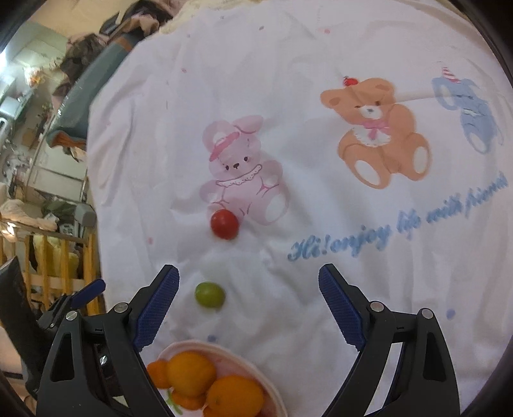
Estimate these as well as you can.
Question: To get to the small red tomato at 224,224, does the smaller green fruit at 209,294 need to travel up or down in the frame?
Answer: Up

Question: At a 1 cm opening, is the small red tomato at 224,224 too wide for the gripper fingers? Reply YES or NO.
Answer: YES

